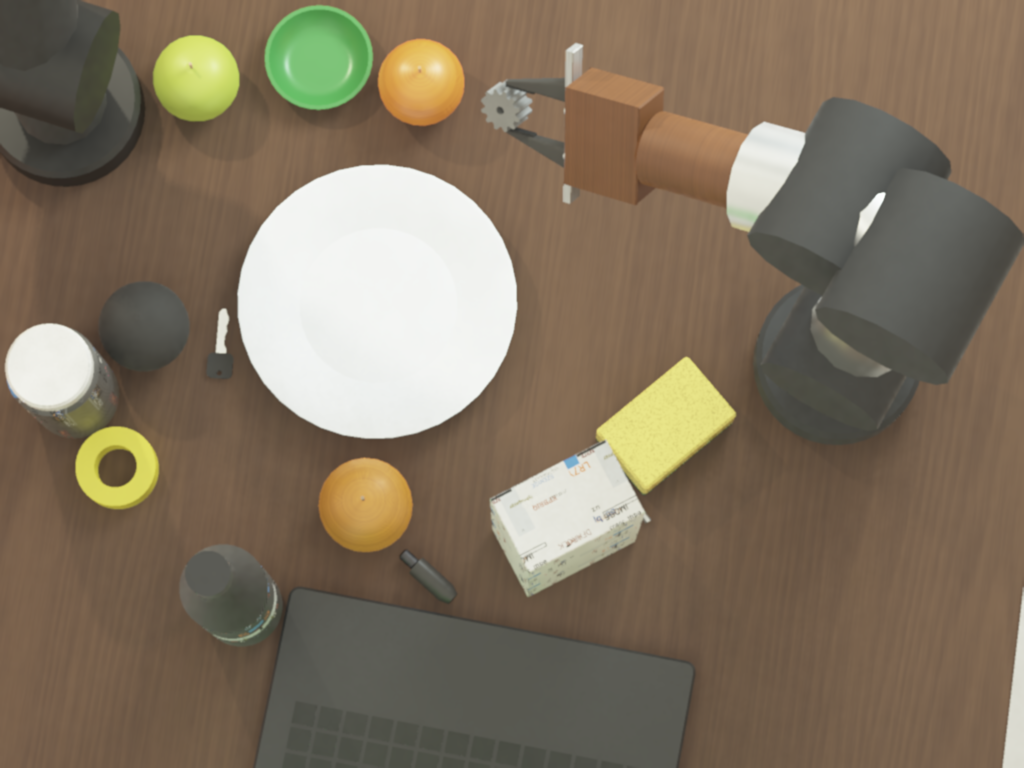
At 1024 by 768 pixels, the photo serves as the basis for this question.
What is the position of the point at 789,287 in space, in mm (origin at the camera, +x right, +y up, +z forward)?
(210, 73, 2096)

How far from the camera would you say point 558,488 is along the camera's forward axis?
6.220 ft

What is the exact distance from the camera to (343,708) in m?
2.031

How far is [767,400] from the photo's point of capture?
2057mm

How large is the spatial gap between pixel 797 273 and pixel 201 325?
20.21 inches

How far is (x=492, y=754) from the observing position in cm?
202.3

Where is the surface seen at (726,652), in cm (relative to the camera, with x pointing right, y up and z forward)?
(15.9, -19.8, 204.9)

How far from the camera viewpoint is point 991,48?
83.78 inches

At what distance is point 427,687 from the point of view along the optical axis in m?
2.033

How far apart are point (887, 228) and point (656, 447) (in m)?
0.380

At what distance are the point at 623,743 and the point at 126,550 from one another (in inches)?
15.57

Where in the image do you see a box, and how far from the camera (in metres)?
(566, 517), 1.892 metres

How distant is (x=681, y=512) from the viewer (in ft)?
6.781

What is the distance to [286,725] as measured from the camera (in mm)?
2028

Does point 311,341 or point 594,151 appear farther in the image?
point 311,341

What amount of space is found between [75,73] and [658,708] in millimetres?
620

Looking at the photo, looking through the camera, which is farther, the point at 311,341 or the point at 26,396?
the point at 311,341

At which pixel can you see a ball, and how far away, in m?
(143,326), 2.025 m
